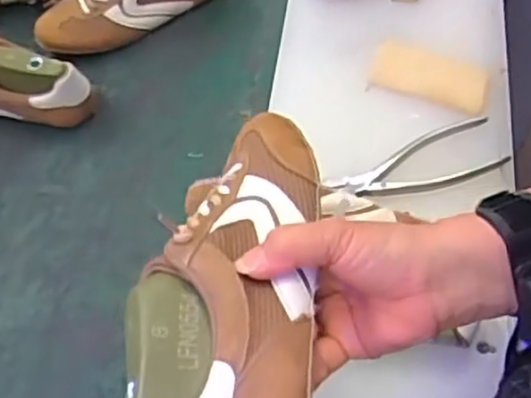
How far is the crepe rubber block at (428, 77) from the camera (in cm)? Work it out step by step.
Opposite edges: (372, 58), (487, 93)
True span ~ 12.5 cm
Span in pixels = sqrt((487 - 372)**2 + (93 - 58)**2) = 120 px
Focal length ~ 700 px
Depth = focal length * true span / span in pixels = 700 * 12.5 / 120 = 72.9 cm
